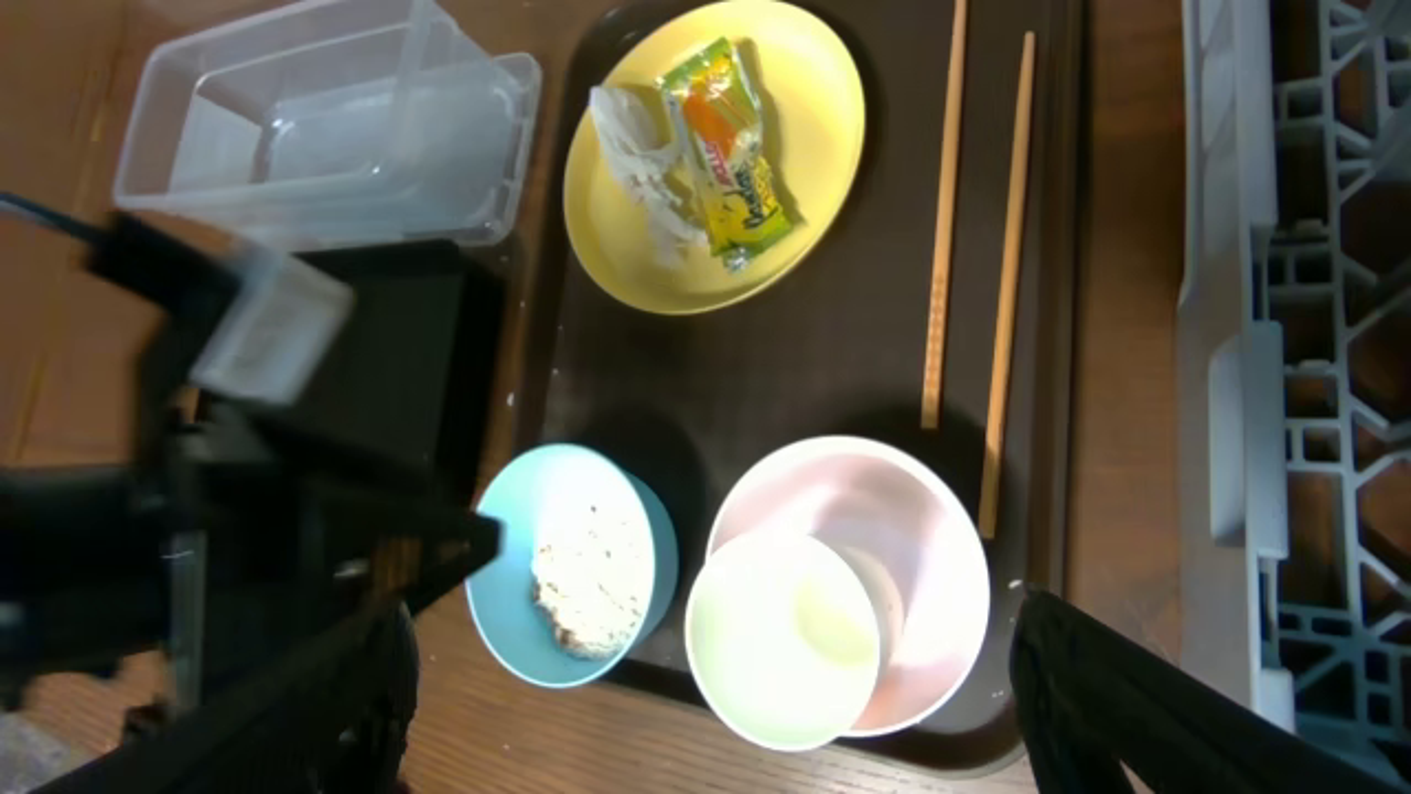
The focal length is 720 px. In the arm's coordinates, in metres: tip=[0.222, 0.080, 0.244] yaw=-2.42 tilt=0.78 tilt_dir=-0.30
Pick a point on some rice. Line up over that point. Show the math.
Rice: at (596, 543)
Going straight down, the gripper lands at: (954, 588)
Error right in the picture ≈ -0.190 m
Error up in the picture ≈ 0.018 m
Picture right, in the arm's axes = (cos(yaw), sin(yaw)) = (cos(-2.42), sin(-2.42)) = (-0.751, -0.661)
Picture up, in the arm's axes = (-sin(yaw), cos(yaw)) = (0.661, -0.751)
Move = error right × picture right + error up × picture up = -0.190 × (-0.751, -0.661) + 0.018 × (0.661, -0.751) = (0.155, 0.112) m
Goal = tip + move = (0.222, 0.080) + (0.155, 0.112) = (0.377, 0.192) m
Length of the move = √(0.155² + 0.112²) = 0.191 m
Lined up before the move (within 0.02 m)? 0.191 ≥ 0.02, so no
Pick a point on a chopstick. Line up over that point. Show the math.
Chopstick: at (1026, 65)
Going straight down, the gripper lands at: (954, 588)
Error right in the picture ≈ 0.044 m
Error up in the picture ≈ 0.237 m
Picture right, in the arm's axes = (cos(yaw), sin(yaw)) = (cos(-2.42), sin(-2.42)) = (-0.751, -0.661)
Picture up, in the arm's axes = (-sin(yaw), cos(yaw)) = (0.661, -0.751)
Move = error right × picture right + error up × picture up = 0.044 × (-0.751, -0.661) + 0.237 × (0.661, -0.751) = (0.124, -0.207) m
Goal = tip + move = (0.222, 0.080) + (0.124, -0.207) = (0.346, -0.127) m
Length of the move = √(0.124² + (-0.207)²) = 0.241 m
Lined up before the move (within 0.02 m)? 0.241 ≥ 0.02, so no
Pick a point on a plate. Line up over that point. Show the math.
Plate: at (796, 54)
Going straight down, the gripper lands at: (954, 588)
Error right in the picture ≈ -0.065 m
Error up in the picture ≈ 0.276 m
Picture right, in the arm's axes = (cos(yaw), sin(yaw)) = (cos(-2.42), sin(-2.42)) = (-0.751, -0.661)
Picture up, in the arm's axes = (-sin(yaw), cos(yaw)) = (0.661, -0.751)
Move = error right × picture right + error up × picture up = -0.065 × (-0.751, -0.661) + 0.276 × (0.661, -0.751) = (0.231, -0.164) m
Goal = tip + move = (0.222, 0.080) + (0.231, -0.164) = (0.453, -0.084) m
Length of the move = √(0.231² + (-0.164)²) = 0.283 m
Lined up before the move (within 0.02 m)? 0.283 ≥ 0.02, so no
